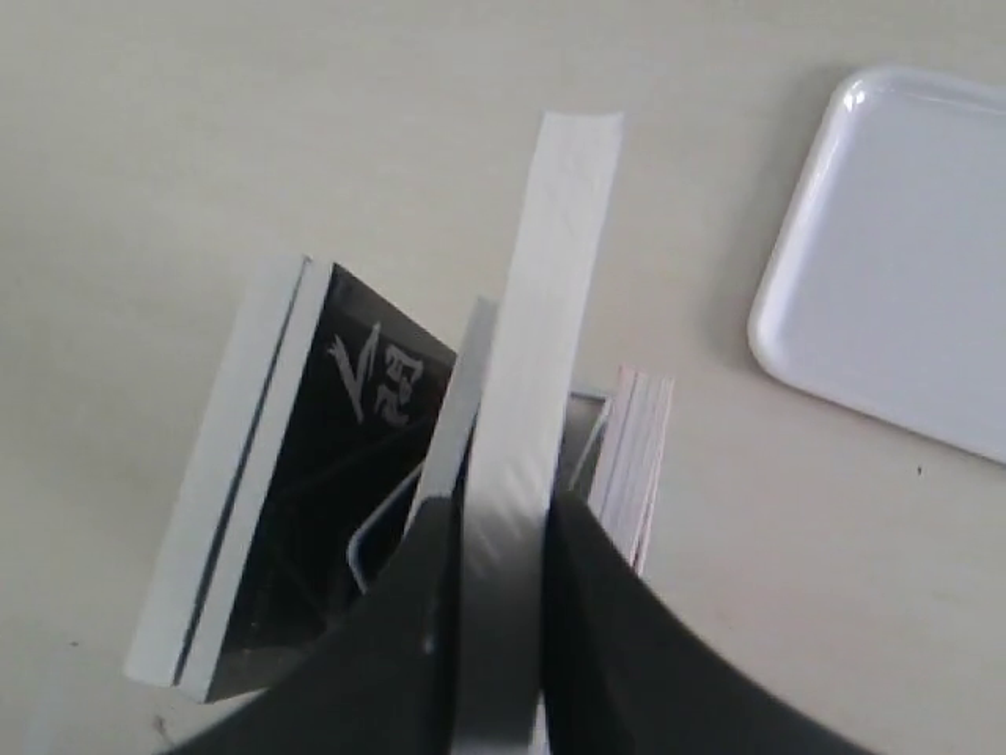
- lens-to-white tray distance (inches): 16.8
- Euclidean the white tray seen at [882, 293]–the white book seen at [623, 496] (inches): 10.9
